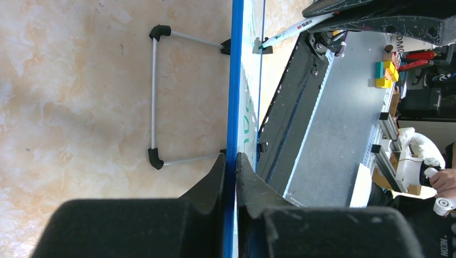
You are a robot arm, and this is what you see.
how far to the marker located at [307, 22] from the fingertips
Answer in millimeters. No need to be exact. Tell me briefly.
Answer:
168 millimetres.
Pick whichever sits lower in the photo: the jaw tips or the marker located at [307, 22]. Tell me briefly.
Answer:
In the photo, the jaw tips appear lower than the marker located at [307, 22].
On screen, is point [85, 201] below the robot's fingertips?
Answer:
Yes.
